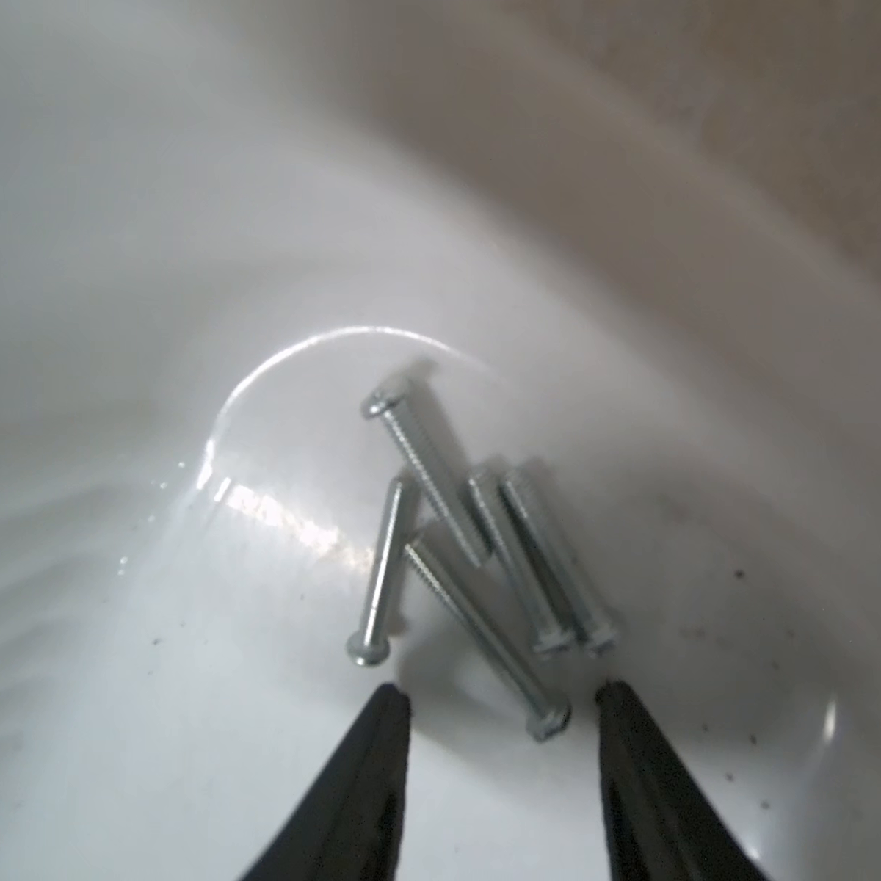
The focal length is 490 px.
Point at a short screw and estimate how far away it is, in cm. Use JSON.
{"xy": [365, 647], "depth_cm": 9.3}
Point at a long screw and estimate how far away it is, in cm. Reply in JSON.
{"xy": [551, 631], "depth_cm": 9.0}
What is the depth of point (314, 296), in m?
0.08
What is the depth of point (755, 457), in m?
0.08
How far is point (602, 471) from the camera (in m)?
0.09
